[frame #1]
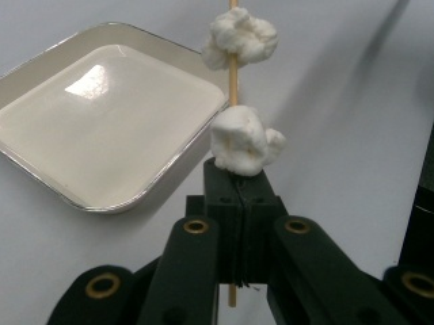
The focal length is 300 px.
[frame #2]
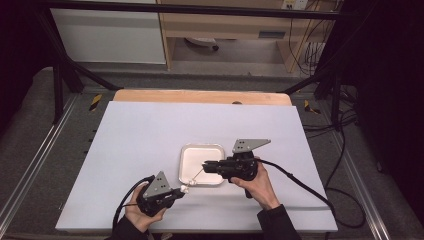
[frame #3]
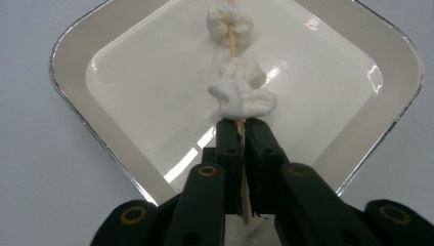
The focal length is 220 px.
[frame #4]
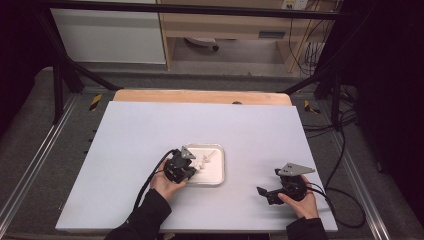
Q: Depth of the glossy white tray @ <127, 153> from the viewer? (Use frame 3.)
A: 0.104 meters.
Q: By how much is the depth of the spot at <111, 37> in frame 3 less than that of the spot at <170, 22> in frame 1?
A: 0.165 meters.
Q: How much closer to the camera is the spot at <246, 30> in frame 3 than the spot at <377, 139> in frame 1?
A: 0.092 meters.
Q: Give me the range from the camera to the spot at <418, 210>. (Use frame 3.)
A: 0.109 meters.
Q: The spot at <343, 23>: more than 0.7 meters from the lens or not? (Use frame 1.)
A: No.
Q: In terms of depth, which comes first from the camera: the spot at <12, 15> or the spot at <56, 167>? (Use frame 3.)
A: The spot at <56, 167>.
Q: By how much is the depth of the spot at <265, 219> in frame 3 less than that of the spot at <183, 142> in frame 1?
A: 0.101 meters.
